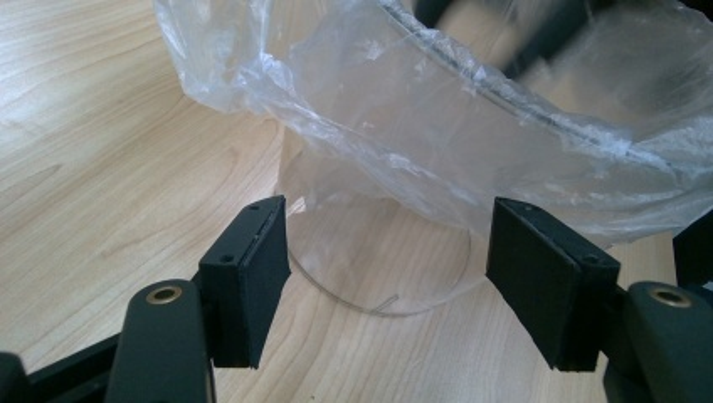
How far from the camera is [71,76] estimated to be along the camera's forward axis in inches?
9.20

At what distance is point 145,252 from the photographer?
0.622ft

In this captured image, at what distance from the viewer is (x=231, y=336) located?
0.074 m

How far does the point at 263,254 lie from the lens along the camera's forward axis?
0.083 meters

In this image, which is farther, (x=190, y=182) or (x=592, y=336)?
(x=190, y=182)

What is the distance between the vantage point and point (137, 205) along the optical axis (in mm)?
201

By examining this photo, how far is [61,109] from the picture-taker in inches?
8.60

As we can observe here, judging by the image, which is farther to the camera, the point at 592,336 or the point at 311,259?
the point at 311,259

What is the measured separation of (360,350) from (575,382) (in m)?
0.144

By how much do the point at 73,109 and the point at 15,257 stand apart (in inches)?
3.84

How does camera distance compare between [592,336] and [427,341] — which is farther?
[427,341]

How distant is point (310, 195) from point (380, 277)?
2.75 inches

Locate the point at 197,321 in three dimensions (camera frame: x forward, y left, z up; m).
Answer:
(0.061, 0.027, -0.020)

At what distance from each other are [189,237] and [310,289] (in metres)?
0.073

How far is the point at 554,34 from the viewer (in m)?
0.130

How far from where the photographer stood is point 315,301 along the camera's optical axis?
0.204 meters

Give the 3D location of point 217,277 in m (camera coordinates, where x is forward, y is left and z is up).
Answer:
(0.071, 0.027, -0.015)
